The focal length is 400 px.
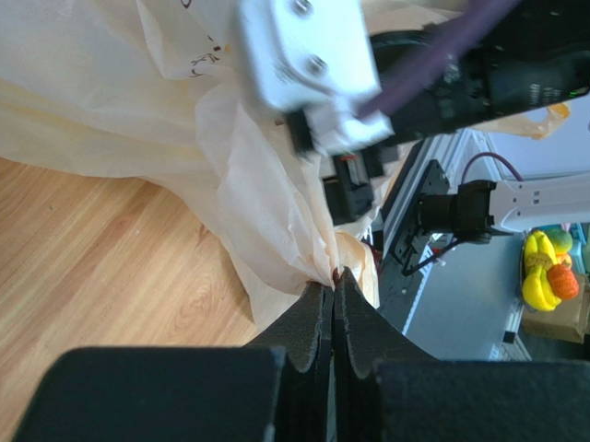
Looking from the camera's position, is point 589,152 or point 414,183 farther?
point 589,152

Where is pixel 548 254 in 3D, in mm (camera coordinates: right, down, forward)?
(604, 80, 883)

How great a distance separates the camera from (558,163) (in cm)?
80.0

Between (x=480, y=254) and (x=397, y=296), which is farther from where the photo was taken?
(x=480, y=254)

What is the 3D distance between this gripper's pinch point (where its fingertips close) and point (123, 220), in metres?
0.25

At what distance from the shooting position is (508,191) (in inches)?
19.35

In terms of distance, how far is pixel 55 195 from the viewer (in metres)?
0.31

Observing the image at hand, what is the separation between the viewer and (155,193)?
1.187ft

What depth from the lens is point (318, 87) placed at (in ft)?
0.45

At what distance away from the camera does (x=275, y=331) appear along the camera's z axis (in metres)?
0.09

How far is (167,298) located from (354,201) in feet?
0.77

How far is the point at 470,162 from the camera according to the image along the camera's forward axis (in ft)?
2.47

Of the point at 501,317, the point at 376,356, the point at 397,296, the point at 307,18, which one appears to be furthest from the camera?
the point at 501,317

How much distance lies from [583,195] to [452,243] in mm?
215

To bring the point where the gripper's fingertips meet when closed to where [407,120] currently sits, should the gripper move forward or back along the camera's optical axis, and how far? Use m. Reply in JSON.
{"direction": "forward", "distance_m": 0.052}

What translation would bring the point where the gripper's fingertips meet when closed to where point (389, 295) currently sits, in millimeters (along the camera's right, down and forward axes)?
(127, 91, 432)

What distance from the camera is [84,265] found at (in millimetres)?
326

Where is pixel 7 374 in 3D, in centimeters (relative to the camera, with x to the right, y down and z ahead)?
(-19.7, 10.6, 29.4)

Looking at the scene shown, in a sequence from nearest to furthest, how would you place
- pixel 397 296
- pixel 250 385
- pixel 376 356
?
pixel 250 385 < pixel 376 356 < pixel 397 296

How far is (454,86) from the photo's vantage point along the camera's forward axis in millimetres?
189

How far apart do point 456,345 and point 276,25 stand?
2.402 ft

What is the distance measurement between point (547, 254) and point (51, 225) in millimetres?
968

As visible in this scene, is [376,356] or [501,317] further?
[501,317]

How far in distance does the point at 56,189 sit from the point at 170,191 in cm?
8.6

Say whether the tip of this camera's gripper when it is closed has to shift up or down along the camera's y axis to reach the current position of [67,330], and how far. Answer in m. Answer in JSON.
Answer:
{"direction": "down", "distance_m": 0.063}

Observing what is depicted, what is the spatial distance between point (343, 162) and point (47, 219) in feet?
0.78

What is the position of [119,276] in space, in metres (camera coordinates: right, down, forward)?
(-0.143, 0.046, 0.342)
